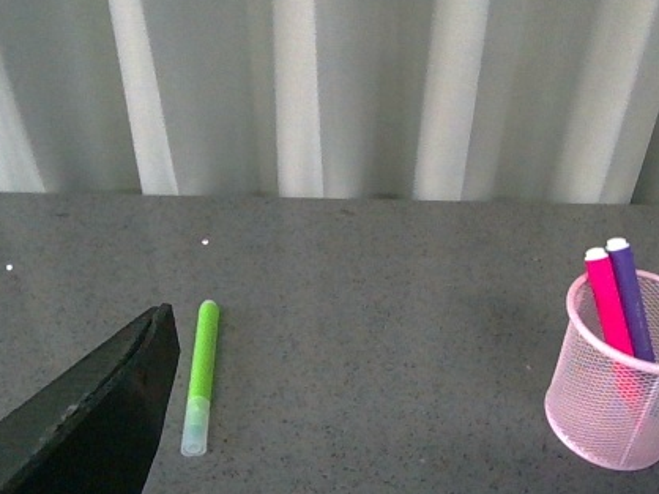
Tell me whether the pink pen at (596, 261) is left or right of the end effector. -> From what I can see, right.
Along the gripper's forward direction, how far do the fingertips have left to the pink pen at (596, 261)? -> Around 22.6 centimetres forward.
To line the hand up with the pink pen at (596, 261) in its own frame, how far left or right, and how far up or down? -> It's 12.7 centimetres right and 14.7 centimetres down.
